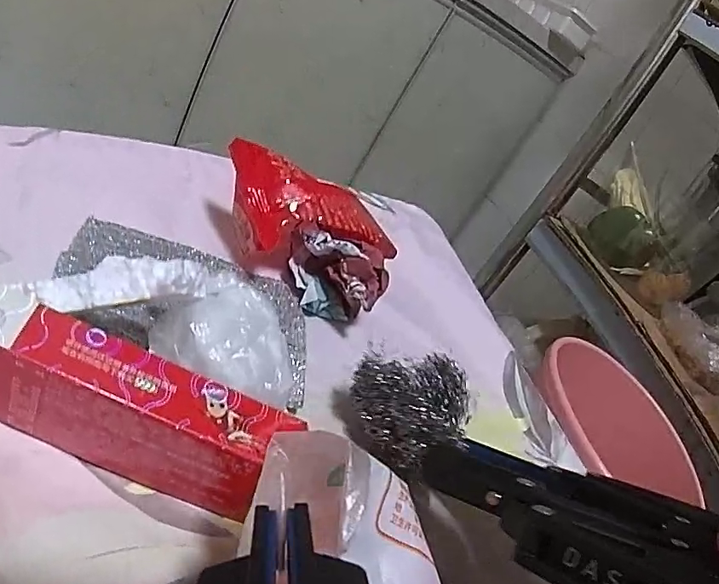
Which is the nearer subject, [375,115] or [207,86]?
[207,86]

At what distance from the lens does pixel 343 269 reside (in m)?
0.288

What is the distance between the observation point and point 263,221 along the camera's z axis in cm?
27.9

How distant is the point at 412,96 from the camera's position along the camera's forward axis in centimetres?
105.7

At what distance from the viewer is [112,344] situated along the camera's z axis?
0.514 ft

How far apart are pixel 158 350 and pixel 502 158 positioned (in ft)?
4.015

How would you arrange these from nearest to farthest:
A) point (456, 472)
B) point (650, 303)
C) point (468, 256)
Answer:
point (456, 472), point (650, 303), point (468, 256)

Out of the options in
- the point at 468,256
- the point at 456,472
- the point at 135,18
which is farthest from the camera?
the point at 468,256

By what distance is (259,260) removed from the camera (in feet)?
1.025

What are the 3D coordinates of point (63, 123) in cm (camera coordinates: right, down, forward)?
(-51.0, -32.9, 80.5)

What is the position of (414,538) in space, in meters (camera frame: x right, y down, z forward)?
(0.016, 0.063, 0.125)

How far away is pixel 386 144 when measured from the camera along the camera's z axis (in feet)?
3.686

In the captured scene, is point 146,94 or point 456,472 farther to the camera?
point 146,94

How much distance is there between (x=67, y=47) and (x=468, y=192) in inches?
37.81

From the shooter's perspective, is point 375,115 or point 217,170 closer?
point 217,170

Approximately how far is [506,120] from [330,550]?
48.30 inches

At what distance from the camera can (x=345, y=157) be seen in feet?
3.638

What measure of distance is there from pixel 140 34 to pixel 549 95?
0.912 meters

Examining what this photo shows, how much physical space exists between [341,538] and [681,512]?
0.510ft

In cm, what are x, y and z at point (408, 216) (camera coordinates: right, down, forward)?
(4.3, -6.6, 45.7)

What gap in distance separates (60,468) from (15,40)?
2.751 feet

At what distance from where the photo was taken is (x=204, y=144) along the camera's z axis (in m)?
0.963

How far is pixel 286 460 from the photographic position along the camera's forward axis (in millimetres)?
132
